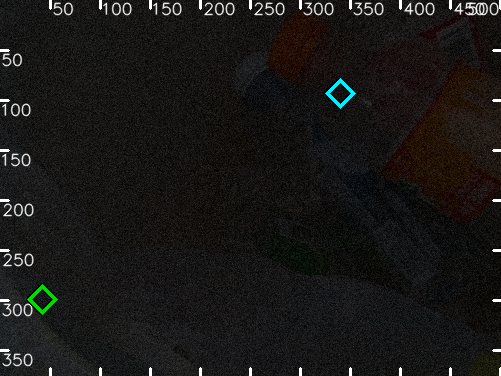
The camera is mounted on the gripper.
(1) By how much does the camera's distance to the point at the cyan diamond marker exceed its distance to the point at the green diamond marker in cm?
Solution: 7.9
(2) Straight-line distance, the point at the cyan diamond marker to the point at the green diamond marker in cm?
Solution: 14.7
